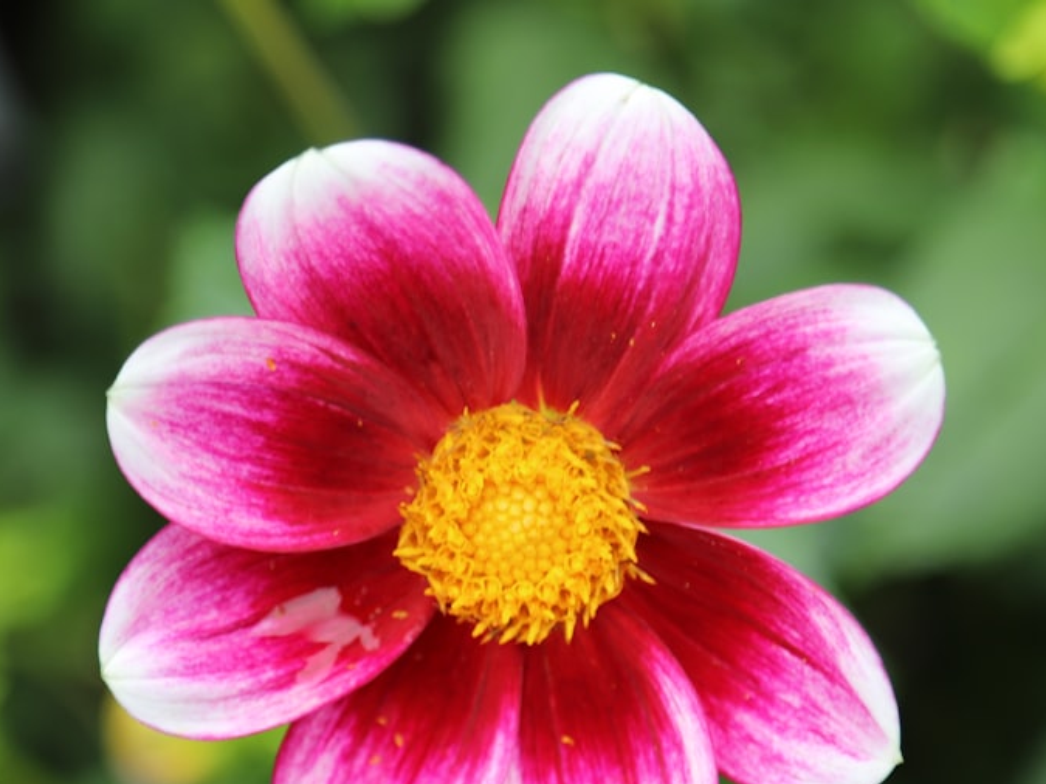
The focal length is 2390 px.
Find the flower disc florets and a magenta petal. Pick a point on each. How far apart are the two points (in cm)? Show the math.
Flower disc florets: at (521, 522), depth ≈ 21.9 cm
Magenta petal: at (615, 239), depth ≈ 20.7 cm
Gap across the image ≈ 2.6 cm
Depth gap = 21.9 - 20.7 = 1.2 cm
Total distance = sqrt(gap across the image^2 + depth gap^2) = sqrt(2.6^2 + 1.2^2) = 2.9 cm
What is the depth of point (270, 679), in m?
0.209
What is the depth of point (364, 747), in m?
0.212
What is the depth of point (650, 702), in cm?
21.4
